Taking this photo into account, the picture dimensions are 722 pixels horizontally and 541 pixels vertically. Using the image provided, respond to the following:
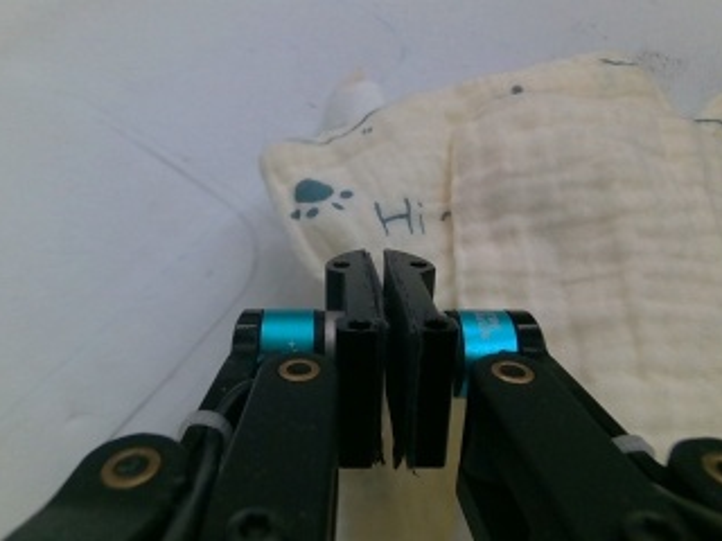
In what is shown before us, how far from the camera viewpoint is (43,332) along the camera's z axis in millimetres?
133

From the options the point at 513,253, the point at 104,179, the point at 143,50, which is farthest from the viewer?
the point at 143,50

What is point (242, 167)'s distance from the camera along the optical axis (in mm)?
178

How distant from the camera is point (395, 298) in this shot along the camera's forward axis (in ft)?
0.30

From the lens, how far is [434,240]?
0.495ft

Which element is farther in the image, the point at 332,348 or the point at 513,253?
the point at 513,253

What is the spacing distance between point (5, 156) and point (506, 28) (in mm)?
235

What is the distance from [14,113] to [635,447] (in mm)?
220

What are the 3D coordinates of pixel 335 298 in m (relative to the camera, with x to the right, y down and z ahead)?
(-0.005, 0.006, 0.099)

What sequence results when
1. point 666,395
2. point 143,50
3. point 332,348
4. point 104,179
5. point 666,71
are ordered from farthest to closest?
point 666,71 > point 143,50 > point 104,179 > point 666,395 > point 332,348

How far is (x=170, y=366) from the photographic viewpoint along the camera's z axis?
13.3 cm

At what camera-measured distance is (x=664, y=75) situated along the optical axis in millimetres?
247

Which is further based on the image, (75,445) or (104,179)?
(104,179)

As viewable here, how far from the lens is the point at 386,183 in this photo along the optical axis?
164 mm

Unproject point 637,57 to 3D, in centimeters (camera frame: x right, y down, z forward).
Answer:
(13.8, -10.7, 25.3)

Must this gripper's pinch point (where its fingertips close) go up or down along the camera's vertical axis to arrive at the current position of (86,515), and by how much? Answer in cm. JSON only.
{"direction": "down", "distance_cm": 1.7}

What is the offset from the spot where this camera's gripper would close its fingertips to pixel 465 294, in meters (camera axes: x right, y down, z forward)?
(0.027, -0.001, 0.024)

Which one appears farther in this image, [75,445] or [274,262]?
[274,262]

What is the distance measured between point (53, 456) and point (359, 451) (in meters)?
0.09

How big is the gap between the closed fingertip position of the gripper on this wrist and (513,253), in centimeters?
5.4

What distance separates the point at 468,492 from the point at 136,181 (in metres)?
0.15

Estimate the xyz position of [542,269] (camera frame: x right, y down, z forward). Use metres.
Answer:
(0.051, 0.000, 0.141)

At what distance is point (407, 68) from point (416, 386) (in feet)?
0.60

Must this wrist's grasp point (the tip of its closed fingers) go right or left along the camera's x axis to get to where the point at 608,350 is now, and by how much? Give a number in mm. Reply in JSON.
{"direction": "right", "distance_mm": 59}

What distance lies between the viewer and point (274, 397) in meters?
0.06

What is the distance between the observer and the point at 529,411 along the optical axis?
65 mm

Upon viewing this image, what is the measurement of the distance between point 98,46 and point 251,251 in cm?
13.2
